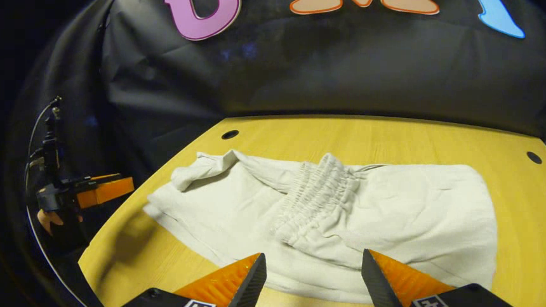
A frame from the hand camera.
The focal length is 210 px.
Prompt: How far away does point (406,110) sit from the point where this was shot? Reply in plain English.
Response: The camera is separated from point (406,110) by 43 cm.

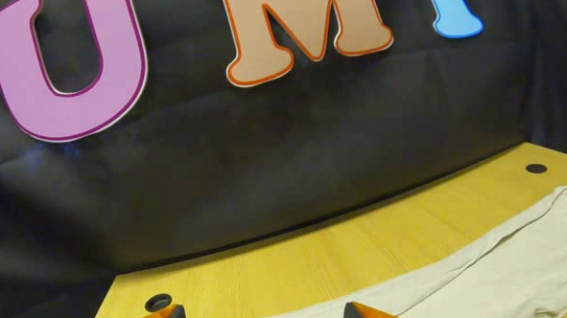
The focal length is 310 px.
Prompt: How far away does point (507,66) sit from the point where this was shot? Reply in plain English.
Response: The camera is separated from point (507,66) by 57 cm.

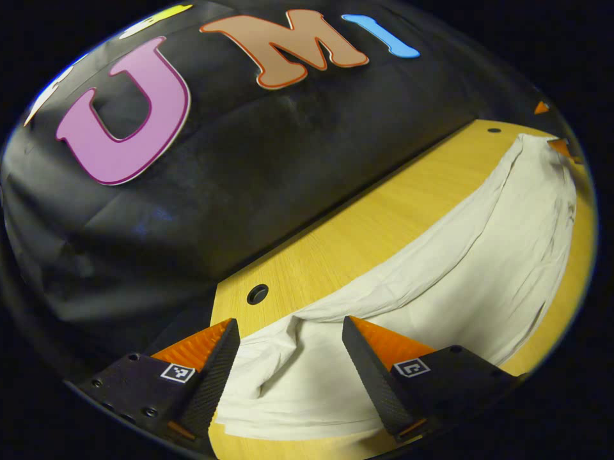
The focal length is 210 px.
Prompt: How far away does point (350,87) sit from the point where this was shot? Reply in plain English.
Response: The camera is separated from point (350,87) by 33 cm.

